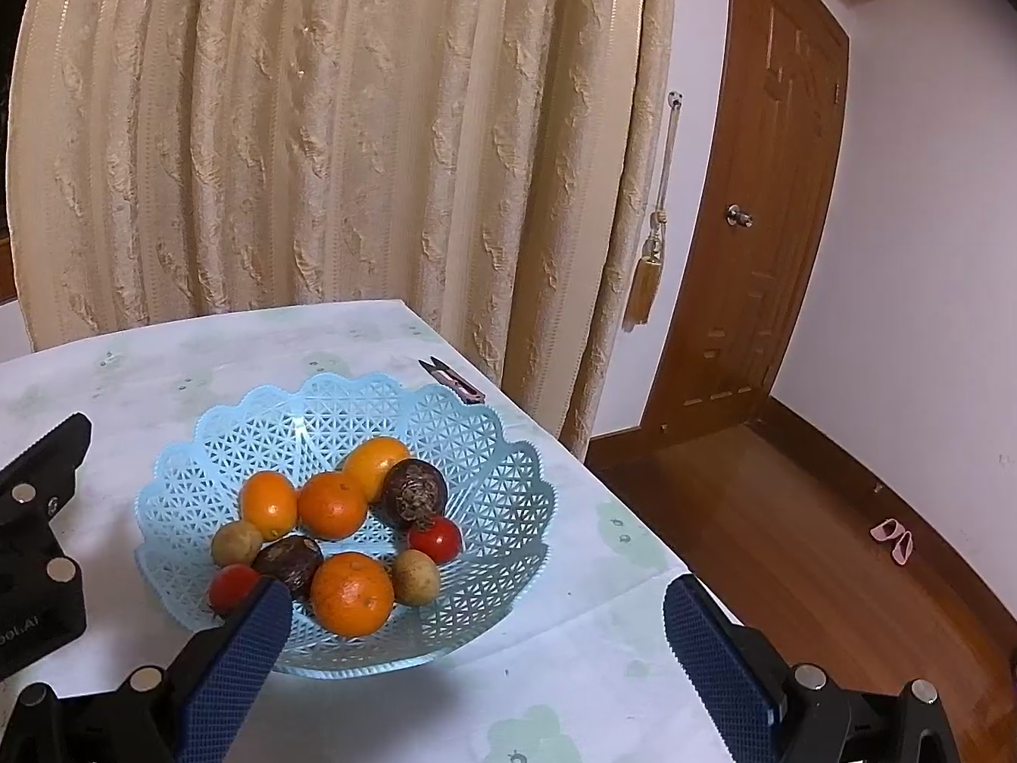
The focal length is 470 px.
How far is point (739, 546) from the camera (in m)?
1.39
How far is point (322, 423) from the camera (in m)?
0.30
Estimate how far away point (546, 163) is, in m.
0.77
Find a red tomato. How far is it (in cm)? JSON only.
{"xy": [438, 540], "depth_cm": 23.4}
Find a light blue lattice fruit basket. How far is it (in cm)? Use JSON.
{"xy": [299, 434], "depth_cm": 29.2}
